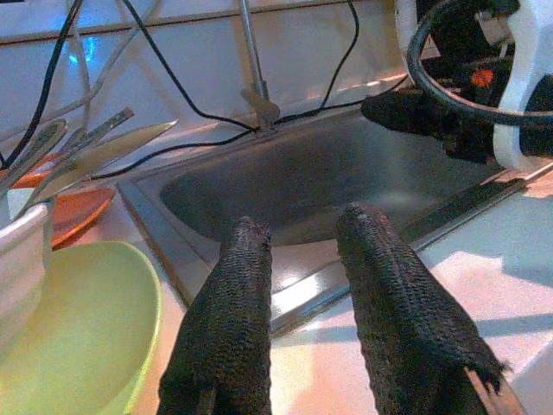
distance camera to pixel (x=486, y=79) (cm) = 20
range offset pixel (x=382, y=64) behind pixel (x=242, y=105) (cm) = 16
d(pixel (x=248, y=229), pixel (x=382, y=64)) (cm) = 77
